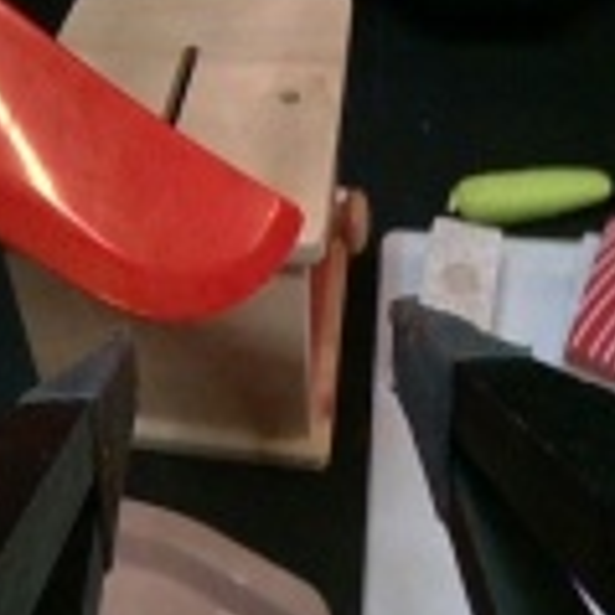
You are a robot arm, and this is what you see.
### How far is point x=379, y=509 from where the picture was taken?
I'd say 36.4 cm.

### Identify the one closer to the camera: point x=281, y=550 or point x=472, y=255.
Point x=281, y=550.

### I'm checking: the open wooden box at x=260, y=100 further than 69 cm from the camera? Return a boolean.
false

